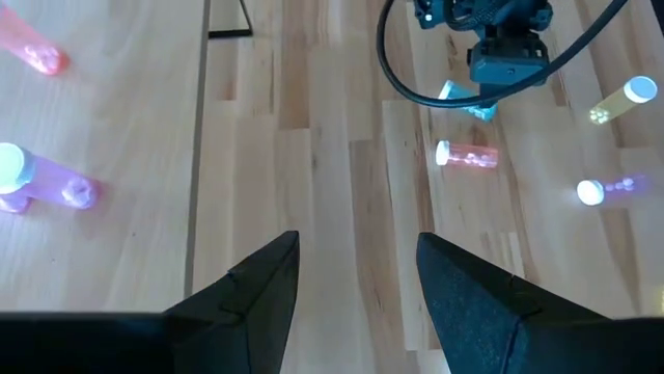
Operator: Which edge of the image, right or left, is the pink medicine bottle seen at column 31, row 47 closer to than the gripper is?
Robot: left
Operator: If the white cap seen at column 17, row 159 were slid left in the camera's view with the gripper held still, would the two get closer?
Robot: no
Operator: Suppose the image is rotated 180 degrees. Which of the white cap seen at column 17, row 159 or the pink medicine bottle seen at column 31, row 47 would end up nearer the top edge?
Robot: the white cap
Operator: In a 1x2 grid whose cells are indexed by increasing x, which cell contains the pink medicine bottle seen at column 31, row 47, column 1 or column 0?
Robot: column 0
